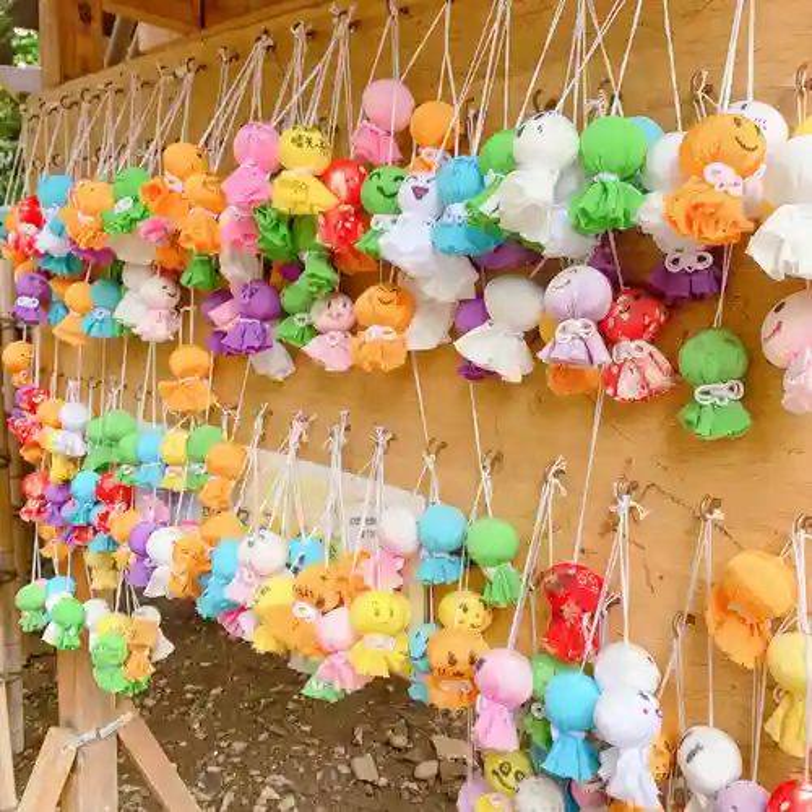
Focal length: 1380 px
farther item, the yellow charm with black eyes located at x=380, y=634 vs the green fabric charm located at x=609, y=176: the yellow charm with black eyes
farther from viewpoint the orange fabric charm located at x=715, y=179 vs the white hanging string located at x=536, y=541: the white hanging string
the colorful cloth doll located at x=535, y=176 z distance from camera: 852 millimetres
